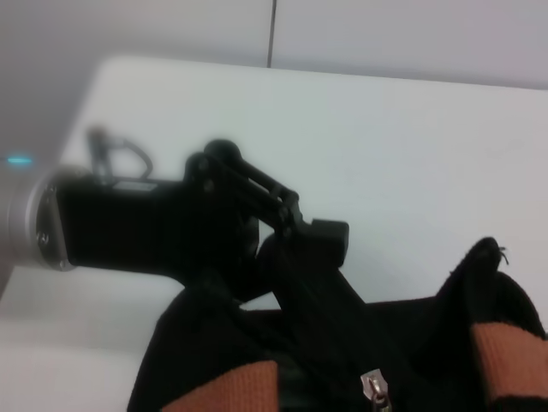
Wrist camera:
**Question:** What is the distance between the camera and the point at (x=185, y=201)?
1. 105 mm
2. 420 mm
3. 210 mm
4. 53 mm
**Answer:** 3

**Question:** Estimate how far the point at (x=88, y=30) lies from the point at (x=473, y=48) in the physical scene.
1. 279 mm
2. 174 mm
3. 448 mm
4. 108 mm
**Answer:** 3

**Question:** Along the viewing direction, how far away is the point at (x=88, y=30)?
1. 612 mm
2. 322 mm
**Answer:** 1

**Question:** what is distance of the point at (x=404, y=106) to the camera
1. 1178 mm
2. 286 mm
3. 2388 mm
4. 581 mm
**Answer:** 4

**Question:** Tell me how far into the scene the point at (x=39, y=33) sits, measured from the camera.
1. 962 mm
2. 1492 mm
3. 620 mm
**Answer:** 3

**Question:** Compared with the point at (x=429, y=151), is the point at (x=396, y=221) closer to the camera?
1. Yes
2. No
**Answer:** 1

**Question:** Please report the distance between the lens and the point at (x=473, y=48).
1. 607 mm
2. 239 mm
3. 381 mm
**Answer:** 1

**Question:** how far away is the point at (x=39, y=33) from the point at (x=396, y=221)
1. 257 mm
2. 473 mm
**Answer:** 2

